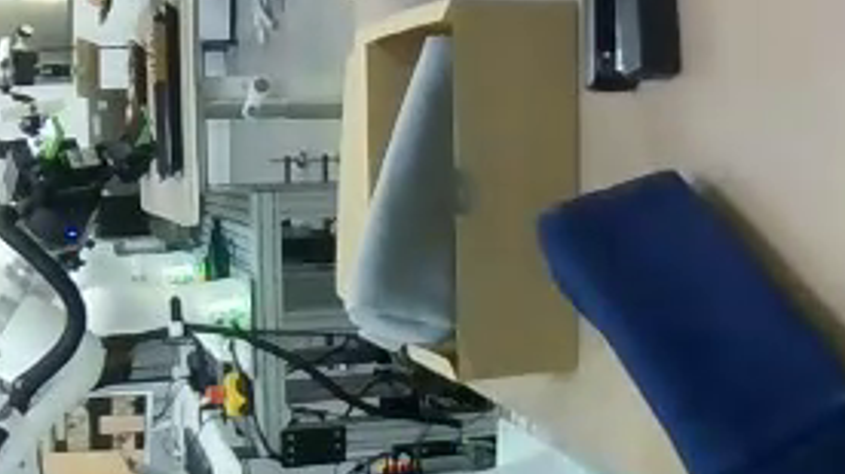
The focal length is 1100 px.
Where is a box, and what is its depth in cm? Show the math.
Pixel: (515, 53)
Edge pixels: (457, 1), (457, 377)
Apparent span = 377 - 1 = 376 px
Actual span: about 23.3 cm
Distance from the camera = focal length * actual span / apparent span = 1100 * 23.3 / 376 = 68.2 cm
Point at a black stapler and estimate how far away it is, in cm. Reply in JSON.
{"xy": [632, 25], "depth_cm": 55.6}
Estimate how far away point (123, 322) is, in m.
2.471
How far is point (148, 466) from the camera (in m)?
3.459
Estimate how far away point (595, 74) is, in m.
0.597
